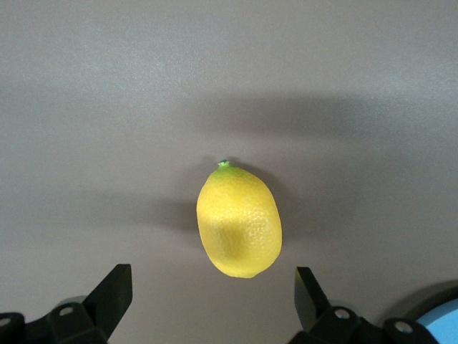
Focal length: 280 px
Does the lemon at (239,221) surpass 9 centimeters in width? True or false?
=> false
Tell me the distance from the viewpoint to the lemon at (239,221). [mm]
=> 192
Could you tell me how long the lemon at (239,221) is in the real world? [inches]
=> 3.6
